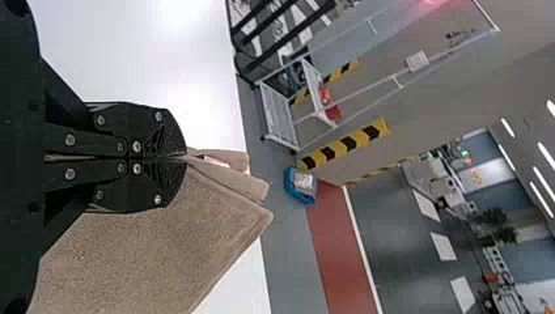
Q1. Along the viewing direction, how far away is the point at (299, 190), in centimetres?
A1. around 215.0 centimetres

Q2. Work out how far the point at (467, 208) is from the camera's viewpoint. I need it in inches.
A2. around 450.3 inches

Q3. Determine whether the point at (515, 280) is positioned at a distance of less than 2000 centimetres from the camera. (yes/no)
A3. yes

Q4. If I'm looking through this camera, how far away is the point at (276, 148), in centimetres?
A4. around 231.5 centimetres

